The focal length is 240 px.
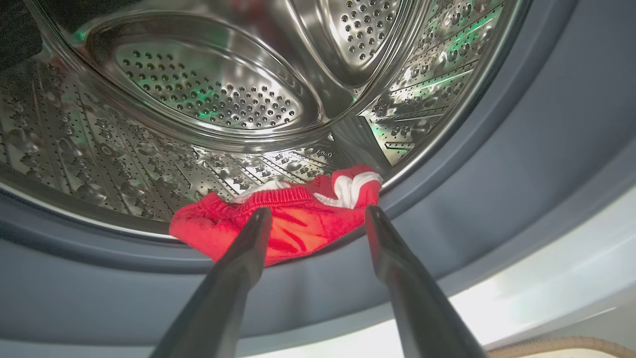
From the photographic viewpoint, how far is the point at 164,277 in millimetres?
200

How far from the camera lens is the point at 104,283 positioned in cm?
18.1

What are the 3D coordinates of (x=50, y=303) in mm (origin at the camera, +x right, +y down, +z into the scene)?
(-181, 75, 152)

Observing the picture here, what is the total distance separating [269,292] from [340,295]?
56 mm

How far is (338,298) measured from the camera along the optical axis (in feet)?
0.510

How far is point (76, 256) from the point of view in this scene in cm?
18.5

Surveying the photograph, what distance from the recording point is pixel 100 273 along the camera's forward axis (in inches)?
7.27

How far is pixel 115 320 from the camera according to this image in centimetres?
16.5

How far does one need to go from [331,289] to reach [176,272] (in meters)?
0.138

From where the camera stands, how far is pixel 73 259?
0.181 metres

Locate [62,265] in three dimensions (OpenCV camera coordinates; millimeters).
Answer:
(-194, 56, 173)

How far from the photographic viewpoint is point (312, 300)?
16.3 cm

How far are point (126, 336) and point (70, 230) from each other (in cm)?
11.2

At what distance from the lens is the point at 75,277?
17.3 centimetres

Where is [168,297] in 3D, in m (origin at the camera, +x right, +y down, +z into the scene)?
(-0.119, 0.083, 0.187)
